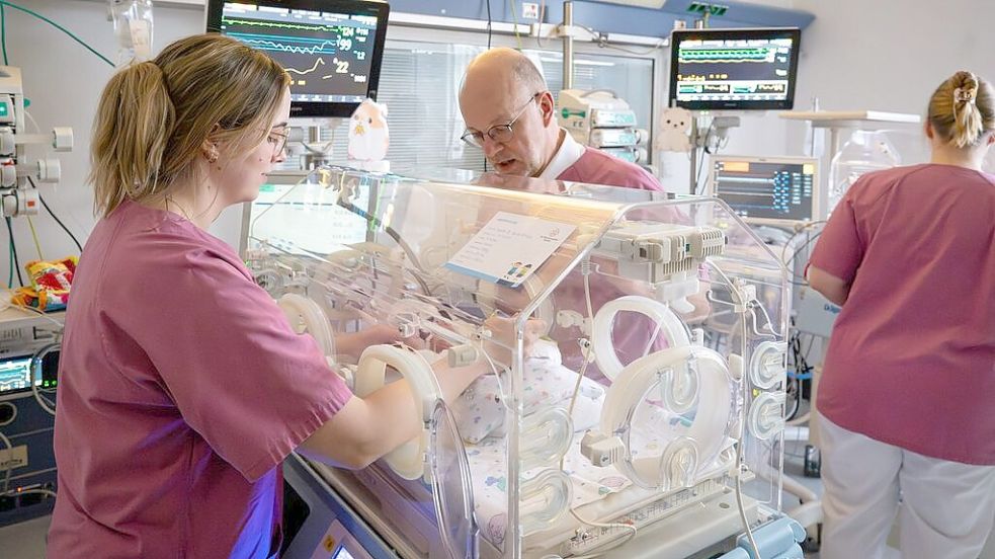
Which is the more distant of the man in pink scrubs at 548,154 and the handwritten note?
man in pink scrubs
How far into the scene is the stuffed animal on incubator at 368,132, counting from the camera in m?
2.74
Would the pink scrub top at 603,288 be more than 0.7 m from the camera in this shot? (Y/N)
Y.
